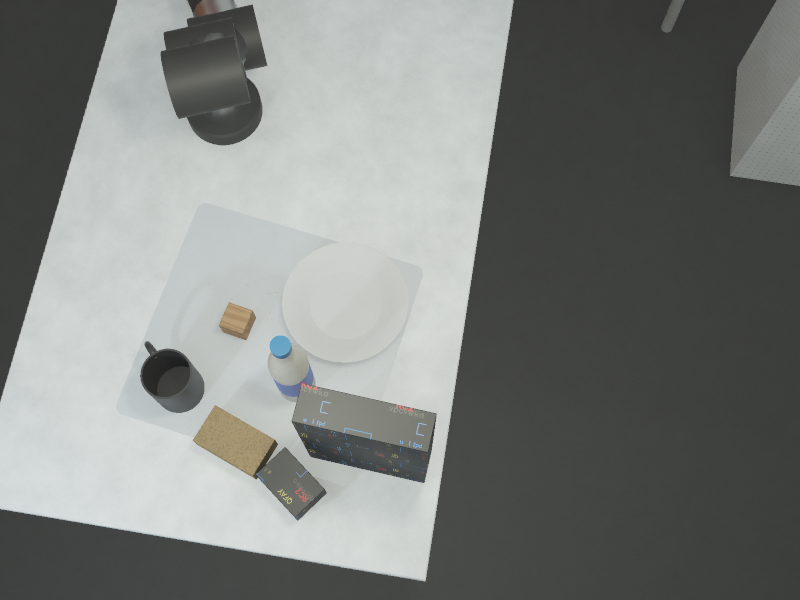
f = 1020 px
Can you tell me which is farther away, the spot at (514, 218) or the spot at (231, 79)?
That would be the spot at (514, 218).
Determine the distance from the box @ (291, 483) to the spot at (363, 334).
That's roughly 0.27 meters.
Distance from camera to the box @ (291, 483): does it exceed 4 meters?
Nope
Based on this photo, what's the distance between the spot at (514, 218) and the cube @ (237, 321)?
Looks like 0.96 meters.
